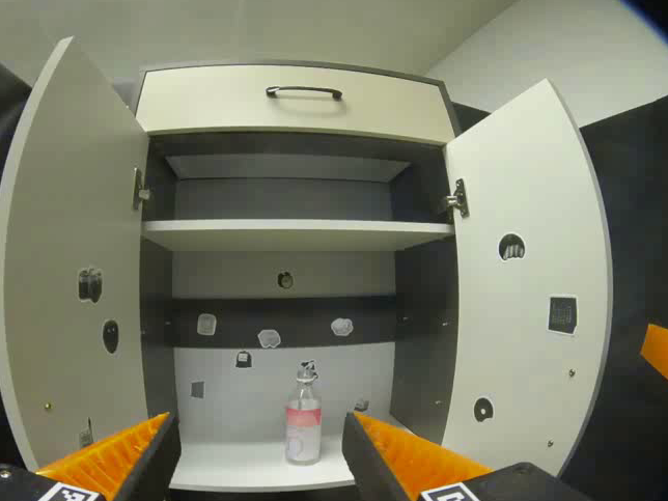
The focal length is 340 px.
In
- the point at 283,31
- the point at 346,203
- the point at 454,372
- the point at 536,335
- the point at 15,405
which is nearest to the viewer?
the point at 15,405

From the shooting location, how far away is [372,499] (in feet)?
0.28

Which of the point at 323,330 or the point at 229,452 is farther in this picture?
the point at 323,330

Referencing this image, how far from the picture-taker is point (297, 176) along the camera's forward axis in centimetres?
68.2

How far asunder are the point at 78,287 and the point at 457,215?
1.622 feet

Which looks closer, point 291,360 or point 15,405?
point 15,405

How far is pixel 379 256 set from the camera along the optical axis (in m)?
0.72

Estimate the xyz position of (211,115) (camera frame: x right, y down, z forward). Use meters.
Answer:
(-0.165, -0.224, 0.416)

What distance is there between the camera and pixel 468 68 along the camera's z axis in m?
1.60

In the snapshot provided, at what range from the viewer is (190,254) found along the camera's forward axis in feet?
2.04

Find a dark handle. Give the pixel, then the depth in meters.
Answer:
[313,88], 0.449 meters

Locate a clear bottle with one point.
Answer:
(304, 424)

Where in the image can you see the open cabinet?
(289, 237)

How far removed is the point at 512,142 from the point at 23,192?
0.49 m

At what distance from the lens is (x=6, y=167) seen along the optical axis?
126 mm

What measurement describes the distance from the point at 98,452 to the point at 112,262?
0.27 m

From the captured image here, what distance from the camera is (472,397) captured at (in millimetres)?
394

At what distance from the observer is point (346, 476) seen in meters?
0.41

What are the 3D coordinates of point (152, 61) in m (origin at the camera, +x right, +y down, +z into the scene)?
(-0.937, -1.266, 1.394)

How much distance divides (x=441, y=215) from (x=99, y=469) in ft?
1.82
